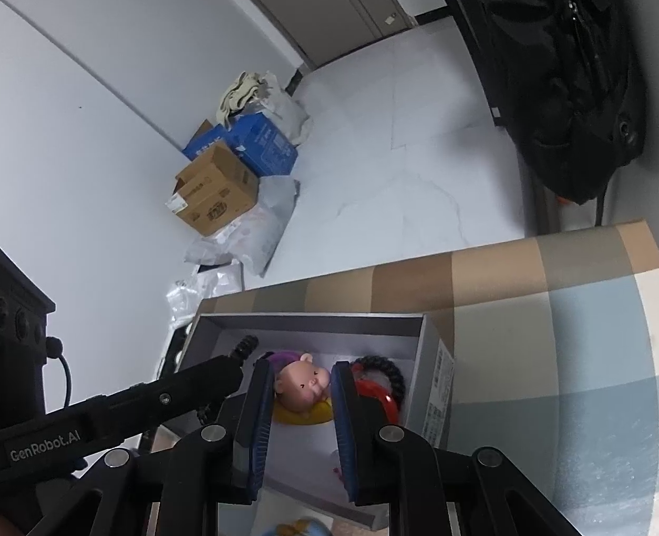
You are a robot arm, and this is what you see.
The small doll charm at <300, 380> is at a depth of 11.8 cm.
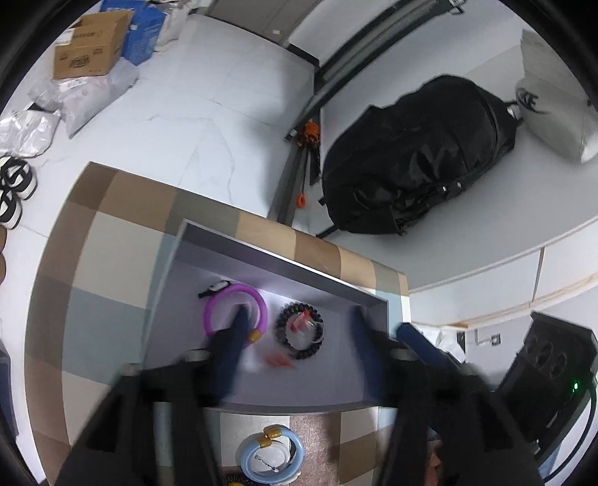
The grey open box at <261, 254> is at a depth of 14.2 cm.
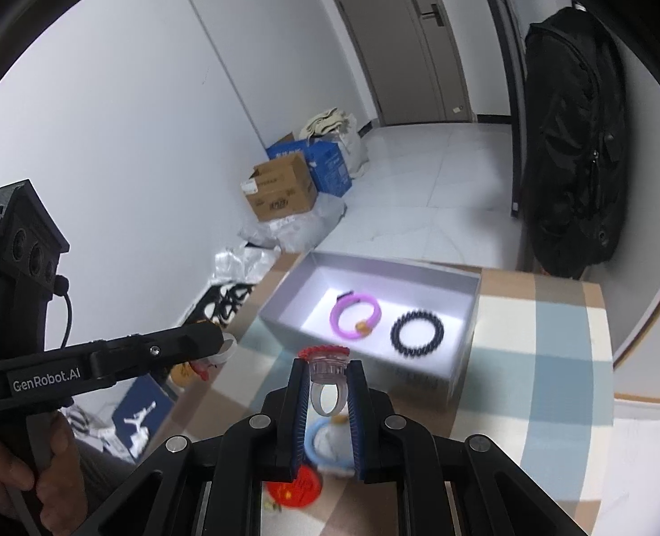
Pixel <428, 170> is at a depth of 140.1 cm.
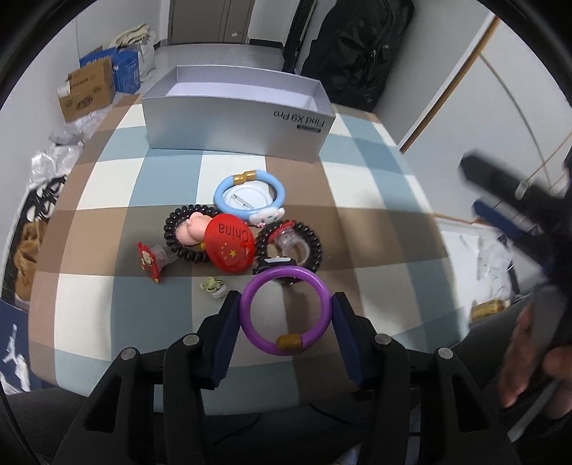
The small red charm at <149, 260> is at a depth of 12.2 cm.
